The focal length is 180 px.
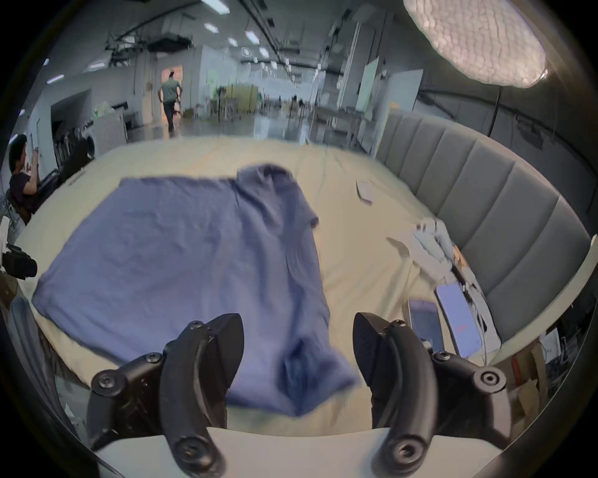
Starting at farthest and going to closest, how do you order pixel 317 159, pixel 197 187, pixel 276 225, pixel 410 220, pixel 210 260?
pixel 317 159 > pixel 410 220 > pixel 197 187 > pixel 276 225 > pixel 210 260

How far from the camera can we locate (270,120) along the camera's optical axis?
4664mm

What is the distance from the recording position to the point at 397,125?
71.7 cm

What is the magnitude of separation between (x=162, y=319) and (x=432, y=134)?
94.7 centimetres

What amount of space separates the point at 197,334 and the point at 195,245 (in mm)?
265

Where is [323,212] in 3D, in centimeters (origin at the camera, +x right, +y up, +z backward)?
(5.8, 6.5, -42.4)

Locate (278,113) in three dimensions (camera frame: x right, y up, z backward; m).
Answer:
(-0.733, 4.543, -5.342)

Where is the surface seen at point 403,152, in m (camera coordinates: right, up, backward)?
(0.501, 0.415, -0.690)

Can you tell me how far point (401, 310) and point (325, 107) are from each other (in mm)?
3170

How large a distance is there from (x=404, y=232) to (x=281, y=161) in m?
0.494

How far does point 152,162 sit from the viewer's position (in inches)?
20.74

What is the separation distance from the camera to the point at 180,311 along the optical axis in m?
0.198

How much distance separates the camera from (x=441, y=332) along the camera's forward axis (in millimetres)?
221

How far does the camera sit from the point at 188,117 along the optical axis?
4552mm

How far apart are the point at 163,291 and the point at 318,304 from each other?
23.4 cm

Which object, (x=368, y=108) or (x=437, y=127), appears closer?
(x=437, y=127)

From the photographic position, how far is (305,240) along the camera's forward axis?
0.320 metres

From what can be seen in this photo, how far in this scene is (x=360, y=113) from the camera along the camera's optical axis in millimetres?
2731

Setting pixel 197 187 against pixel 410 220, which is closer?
pixel 197 187

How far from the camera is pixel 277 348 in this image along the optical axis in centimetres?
19.2

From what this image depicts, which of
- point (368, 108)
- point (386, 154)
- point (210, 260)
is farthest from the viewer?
point (368, 108)

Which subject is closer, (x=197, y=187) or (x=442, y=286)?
(x=442, y=286)

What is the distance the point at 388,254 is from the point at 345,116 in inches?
126.53
